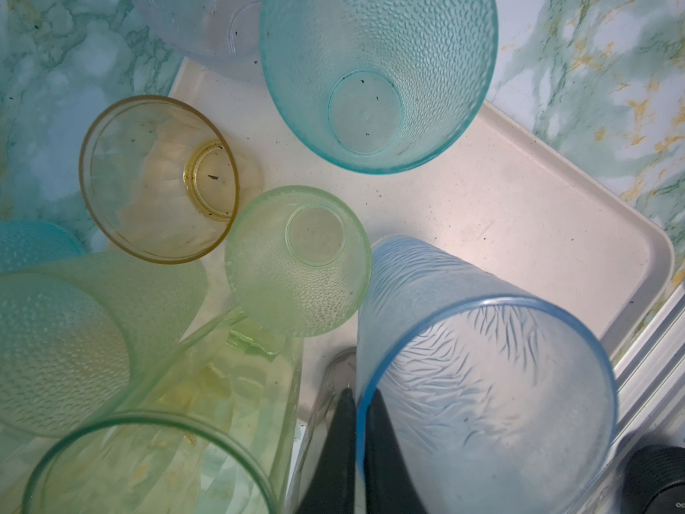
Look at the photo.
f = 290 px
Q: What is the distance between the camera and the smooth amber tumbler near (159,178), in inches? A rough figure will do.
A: 7 inches.
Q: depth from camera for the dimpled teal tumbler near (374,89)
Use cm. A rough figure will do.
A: 19 centimetres.
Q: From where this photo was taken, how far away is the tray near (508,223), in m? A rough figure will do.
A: 0.22 metres.
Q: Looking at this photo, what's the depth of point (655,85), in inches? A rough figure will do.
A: 8 inches.
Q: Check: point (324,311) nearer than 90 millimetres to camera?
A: Nope.
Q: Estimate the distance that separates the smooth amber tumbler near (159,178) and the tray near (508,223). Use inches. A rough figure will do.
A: 10 inches.
